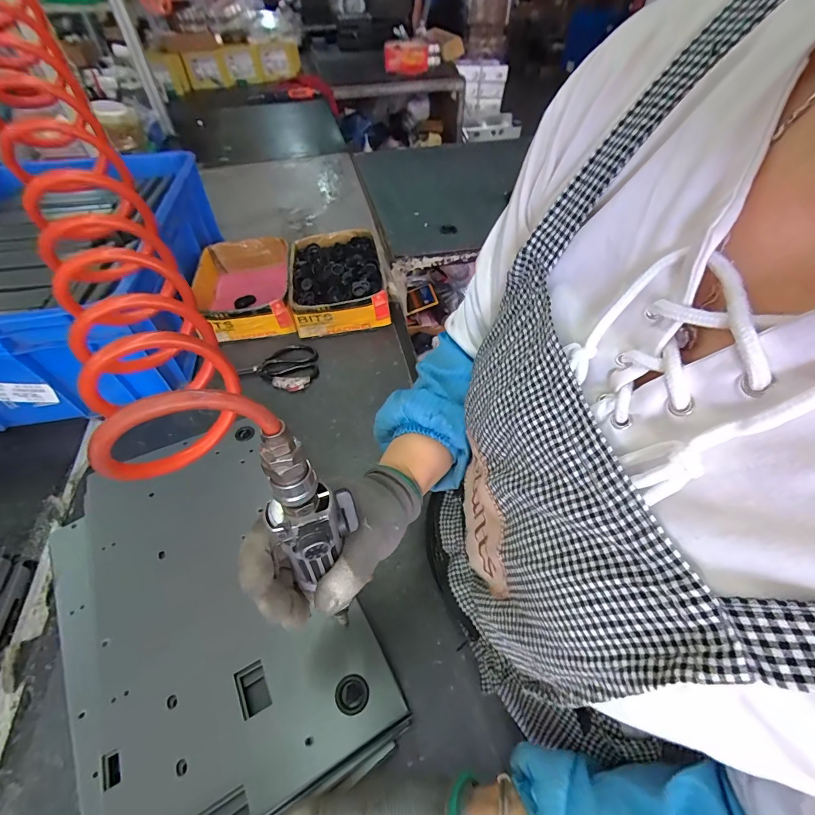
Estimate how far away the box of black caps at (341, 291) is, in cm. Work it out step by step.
Edge pixels: (329, 233), (345, 333)
Real span ≈ 21.1 cm
Apparent span = √((345 − 329)² + (333 − 233)²) = 101 px
Focal length ≈ 400 px
Depth = focal length × real span ÷ apparent span = 400 × 21.1 ÷ 101 = 83.6 cm
